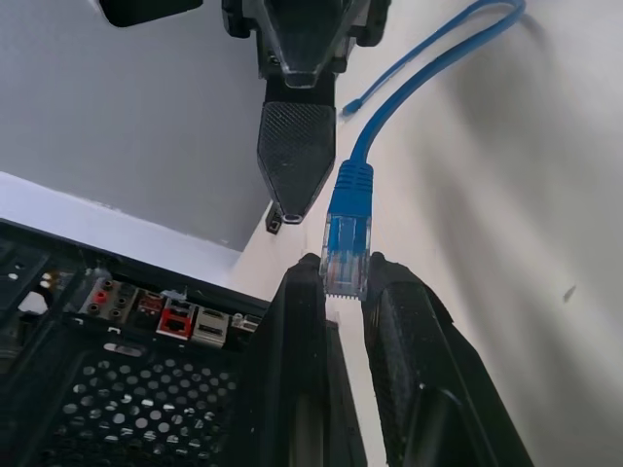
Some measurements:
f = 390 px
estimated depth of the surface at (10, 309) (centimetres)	19.9
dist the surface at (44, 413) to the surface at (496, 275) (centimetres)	20.9
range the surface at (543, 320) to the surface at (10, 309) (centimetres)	25.2
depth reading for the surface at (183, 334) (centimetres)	23.4
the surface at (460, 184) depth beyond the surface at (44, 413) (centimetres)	4.8
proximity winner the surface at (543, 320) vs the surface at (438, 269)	surface at (543, 320)
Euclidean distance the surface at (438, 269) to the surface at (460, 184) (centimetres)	5.0
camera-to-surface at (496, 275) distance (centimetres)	16.8
